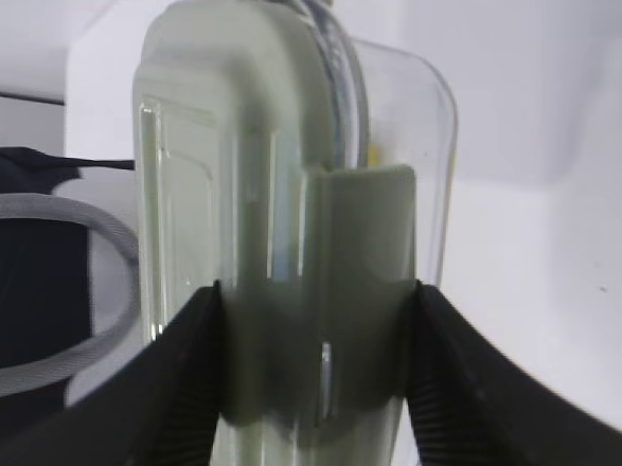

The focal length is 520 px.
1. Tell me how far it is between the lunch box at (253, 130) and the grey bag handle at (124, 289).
28.5 cm
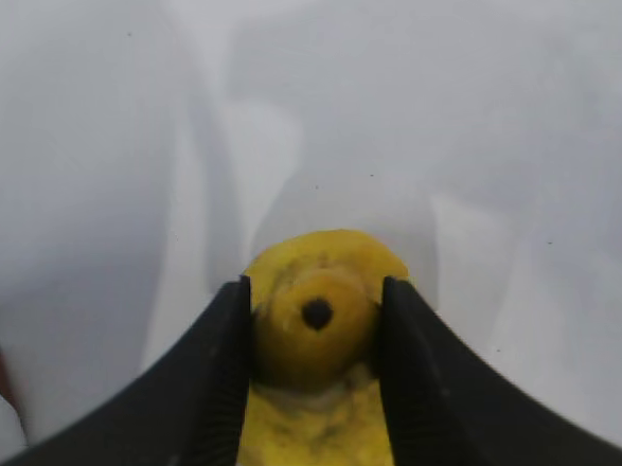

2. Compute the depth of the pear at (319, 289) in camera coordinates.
10.4 cm
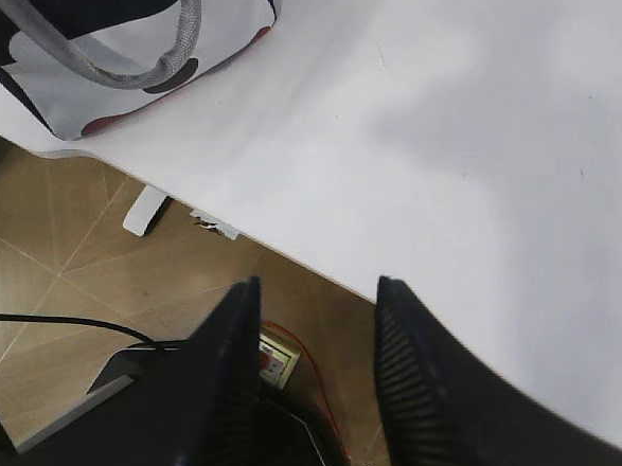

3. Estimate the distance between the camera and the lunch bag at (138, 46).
39.6 cm
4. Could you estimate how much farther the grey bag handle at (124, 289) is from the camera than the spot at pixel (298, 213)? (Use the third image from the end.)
25.8 cm
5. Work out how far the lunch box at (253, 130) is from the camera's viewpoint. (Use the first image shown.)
9.8 cm
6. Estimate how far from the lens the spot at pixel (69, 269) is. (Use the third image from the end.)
35.1 cm
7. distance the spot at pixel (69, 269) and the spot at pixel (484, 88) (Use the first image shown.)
28.1 cm
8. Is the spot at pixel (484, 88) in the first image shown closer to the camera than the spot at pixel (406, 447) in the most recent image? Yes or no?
no
